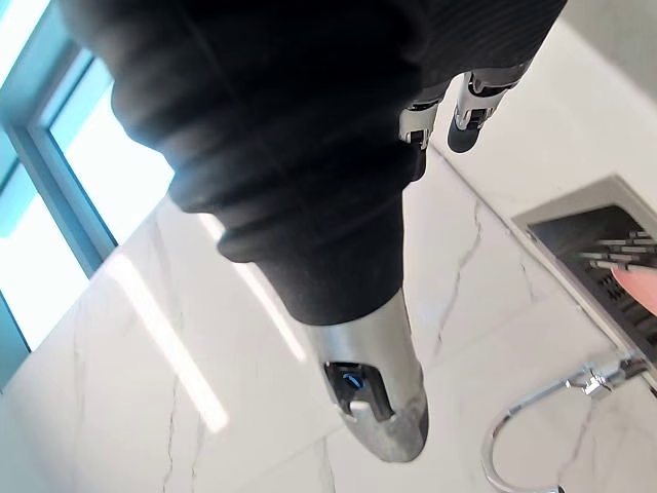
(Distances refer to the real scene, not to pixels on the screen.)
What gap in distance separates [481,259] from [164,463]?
0.957m

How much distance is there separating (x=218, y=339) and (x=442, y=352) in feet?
1.721

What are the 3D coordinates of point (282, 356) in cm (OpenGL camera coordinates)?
(-8.5, -22.0, -69.9)

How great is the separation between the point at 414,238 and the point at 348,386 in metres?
0.559

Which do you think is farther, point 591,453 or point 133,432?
point 133,432

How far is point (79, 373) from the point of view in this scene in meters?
1.035

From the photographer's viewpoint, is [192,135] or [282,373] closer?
[192,135]

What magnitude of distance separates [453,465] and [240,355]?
488 millimetres

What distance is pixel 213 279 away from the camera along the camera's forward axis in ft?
2.583

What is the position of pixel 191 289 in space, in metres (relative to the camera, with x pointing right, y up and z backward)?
(-0.339, -0.079, -0.817)

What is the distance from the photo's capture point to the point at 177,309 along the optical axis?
0.839 m

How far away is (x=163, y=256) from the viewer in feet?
2.833

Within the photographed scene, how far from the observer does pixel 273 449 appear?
0.707m

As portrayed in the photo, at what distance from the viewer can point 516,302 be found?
1.722ft

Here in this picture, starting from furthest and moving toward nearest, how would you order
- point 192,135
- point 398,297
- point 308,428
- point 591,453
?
1. point 308,428
2. point 591,453
3. point 398,297
4. point 192,135

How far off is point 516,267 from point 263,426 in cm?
62.6

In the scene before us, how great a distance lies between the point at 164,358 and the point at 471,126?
36.46 inches

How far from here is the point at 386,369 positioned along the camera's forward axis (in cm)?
7.1

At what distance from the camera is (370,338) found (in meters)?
0.067

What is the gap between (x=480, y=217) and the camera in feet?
1.799

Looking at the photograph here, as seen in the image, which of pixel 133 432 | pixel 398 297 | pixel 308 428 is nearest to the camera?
pixel 398 297

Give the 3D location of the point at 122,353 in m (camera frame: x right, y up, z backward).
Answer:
(-0.593, -0.284, -0.933)

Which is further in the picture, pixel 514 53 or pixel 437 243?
pixel 437 243
